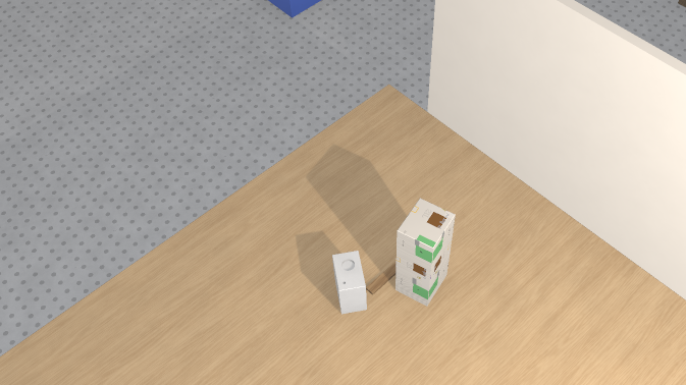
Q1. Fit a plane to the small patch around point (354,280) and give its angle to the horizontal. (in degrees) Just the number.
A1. 0

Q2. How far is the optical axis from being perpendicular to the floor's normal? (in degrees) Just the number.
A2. 53

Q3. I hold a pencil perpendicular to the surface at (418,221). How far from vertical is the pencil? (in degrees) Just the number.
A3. 0

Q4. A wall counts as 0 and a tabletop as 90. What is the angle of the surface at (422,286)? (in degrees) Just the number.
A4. 0

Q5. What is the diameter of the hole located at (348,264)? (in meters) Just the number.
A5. 0.020

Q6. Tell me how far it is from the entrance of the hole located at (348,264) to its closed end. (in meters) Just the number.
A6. 0.005

